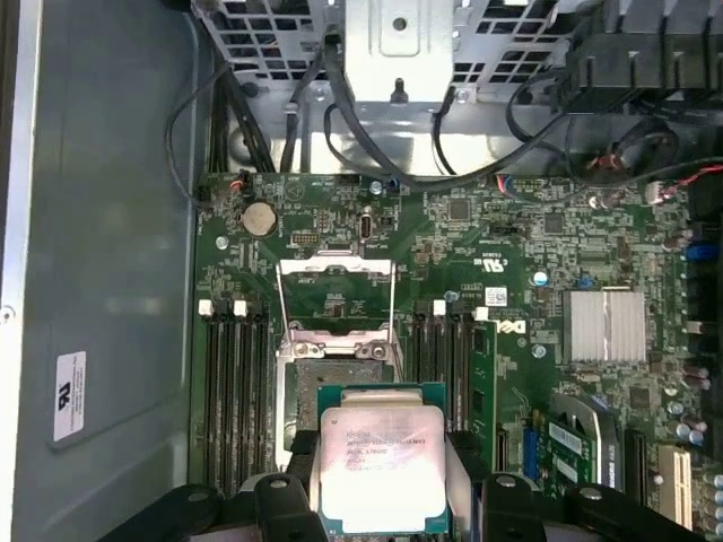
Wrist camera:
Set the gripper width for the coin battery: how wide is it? 2.0 centimetres
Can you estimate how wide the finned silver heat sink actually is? 4.6 centimetres
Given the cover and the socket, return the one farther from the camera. the socket
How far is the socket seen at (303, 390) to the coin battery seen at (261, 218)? 10.6 centimetres
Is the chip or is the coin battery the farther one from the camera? the coin battery
